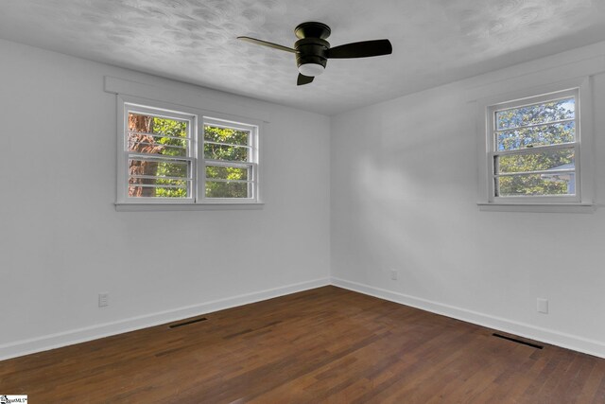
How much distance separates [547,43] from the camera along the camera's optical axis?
284 cm

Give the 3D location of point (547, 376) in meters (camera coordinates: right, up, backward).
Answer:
(1.82, -1.29, -2.48)

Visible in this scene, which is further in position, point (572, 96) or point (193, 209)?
point (193, 209)

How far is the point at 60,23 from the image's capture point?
8.19 feet

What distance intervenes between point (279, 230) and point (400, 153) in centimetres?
193

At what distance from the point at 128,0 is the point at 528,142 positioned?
11.9 feet

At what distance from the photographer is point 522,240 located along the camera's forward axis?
326 centimetres

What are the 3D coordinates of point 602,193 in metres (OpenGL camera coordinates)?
(2.54, 0.07, -2.82)

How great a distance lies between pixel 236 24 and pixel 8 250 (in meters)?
2.64

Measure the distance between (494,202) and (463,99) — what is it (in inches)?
46.3

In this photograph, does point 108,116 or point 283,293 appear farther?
point 283,293

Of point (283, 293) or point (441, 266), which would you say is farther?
point (283, 293)

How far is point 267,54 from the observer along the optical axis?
9.96 feet

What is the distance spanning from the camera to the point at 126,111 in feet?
11.3

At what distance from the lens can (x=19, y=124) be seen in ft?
9.32

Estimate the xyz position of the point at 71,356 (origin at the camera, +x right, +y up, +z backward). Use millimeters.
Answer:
(-1938, -1292, -2793)

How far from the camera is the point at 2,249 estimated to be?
2768mm

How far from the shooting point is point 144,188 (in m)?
3.56

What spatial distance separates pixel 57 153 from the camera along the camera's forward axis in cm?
301

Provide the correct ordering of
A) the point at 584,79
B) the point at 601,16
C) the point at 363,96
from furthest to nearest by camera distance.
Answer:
the point at 363,96
the point at 584,79
the point at 601,16

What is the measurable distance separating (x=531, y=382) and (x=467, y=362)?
429mm

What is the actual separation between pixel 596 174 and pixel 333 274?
135 inches

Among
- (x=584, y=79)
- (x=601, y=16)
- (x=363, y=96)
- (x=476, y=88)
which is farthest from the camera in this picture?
(x=363, y=96)
